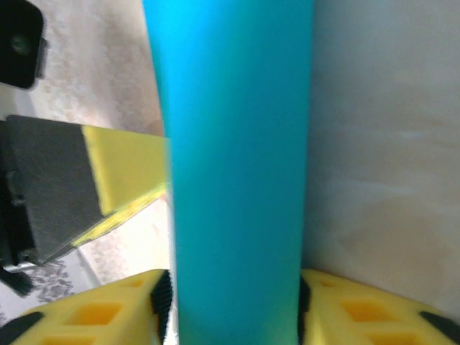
How far is the teal paper near 232,59 displaced vertically from the end effector's aim, in the end effector frame, in inches?
Up 2.7 inches.
Give me the range from the camera to the teal paper near 232,59. In inches, please.
2.3 inches.
